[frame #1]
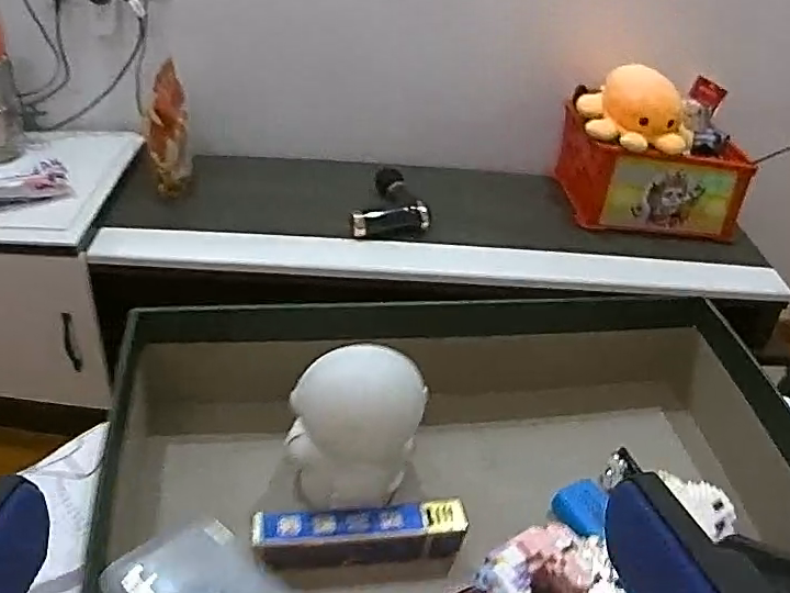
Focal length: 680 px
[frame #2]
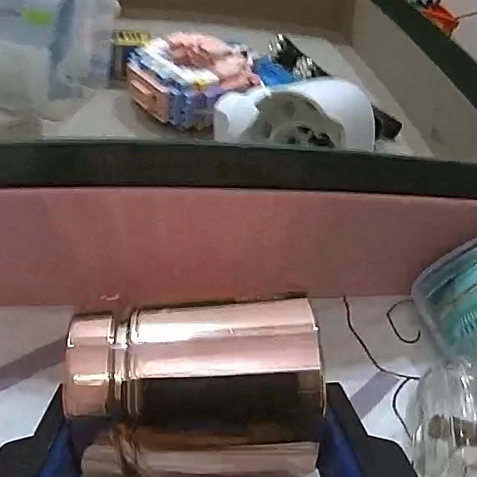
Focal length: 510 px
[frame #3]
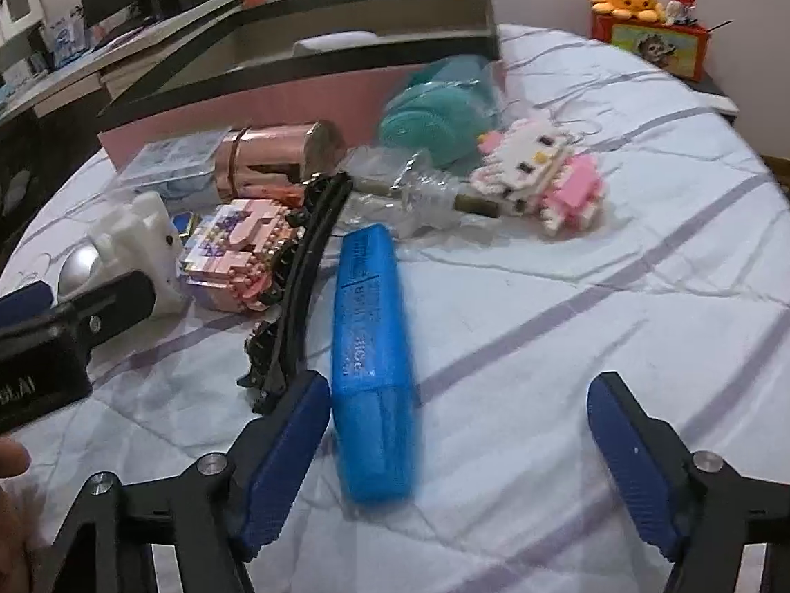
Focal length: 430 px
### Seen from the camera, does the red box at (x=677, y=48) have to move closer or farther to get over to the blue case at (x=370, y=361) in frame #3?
closer

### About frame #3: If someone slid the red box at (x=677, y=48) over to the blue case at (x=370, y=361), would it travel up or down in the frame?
down

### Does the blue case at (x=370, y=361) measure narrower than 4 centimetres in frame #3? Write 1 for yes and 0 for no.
1

